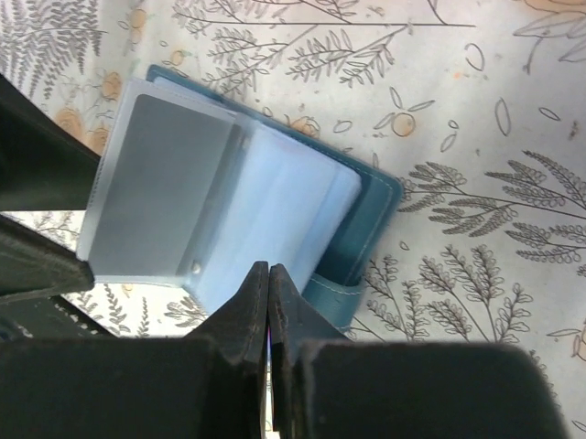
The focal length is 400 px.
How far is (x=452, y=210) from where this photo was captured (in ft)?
0.503

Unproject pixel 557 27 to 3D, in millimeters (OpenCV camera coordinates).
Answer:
(88, -64, 136)

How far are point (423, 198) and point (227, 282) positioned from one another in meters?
0.097

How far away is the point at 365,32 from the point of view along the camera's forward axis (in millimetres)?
166

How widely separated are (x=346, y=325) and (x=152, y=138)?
112 millimetres

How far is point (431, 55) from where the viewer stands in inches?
6.09

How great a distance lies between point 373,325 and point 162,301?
12.6cm

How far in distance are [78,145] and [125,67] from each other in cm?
9.8

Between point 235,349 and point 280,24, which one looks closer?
point 235,349

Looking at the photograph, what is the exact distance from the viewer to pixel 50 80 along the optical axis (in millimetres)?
276

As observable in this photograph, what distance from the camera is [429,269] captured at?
0.158m

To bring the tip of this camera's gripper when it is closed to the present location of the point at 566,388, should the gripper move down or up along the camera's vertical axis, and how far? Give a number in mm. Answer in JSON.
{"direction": "down", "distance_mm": 38}

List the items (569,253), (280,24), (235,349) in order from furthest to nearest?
(280,24), (569,253), (235,349)

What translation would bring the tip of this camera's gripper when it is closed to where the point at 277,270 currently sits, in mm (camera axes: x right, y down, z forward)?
(4, -3, -17)

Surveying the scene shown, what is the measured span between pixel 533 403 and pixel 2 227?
143 mm

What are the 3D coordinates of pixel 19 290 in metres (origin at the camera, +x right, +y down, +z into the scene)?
(-0.096, 0.025, 0.133)

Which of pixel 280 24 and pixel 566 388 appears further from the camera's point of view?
pixel 280 24

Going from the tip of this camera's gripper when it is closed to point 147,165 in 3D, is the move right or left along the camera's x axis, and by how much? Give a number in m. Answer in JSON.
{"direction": "left", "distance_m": 0.052}

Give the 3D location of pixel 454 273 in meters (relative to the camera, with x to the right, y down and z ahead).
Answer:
(0.062, 0.021, 0.154)

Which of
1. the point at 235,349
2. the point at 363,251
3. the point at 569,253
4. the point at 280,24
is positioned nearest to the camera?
the point at 235,349

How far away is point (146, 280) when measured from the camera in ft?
0.632

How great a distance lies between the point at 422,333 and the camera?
16.1cm

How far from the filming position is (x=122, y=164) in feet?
0.516

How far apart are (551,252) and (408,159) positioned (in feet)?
0.194

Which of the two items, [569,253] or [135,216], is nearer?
[569,253]

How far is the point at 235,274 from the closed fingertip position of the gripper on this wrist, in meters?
0.043

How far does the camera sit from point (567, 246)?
137 millimetres
